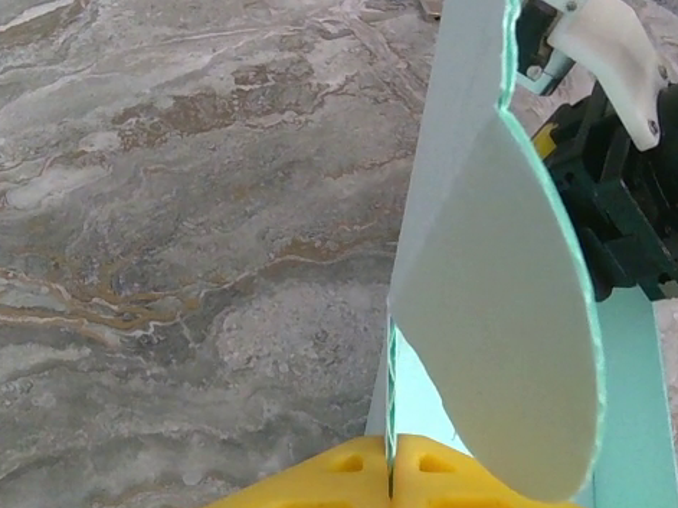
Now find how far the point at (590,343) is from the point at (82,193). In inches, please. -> about 9.3 inches
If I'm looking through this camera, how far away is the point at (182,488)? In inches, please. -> about 7.5 inches
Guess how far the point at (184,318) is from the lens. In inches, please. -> about 8.8 inches
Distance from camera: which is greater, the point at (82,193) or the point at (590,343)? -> the point at (82,193)
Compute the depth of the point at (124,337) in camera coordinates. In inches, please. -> about 8.4 inches
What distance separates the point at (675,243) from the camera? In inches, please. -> about 7.5 inches
